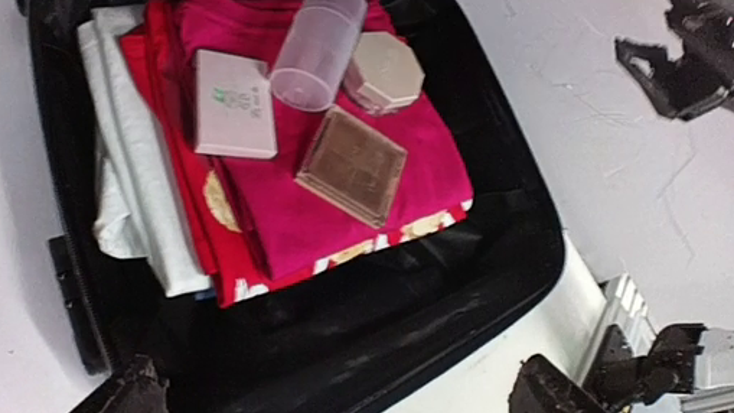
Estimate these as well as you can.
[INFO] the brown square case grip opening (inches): 2.6
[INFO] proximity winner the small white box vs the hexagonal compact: small white box
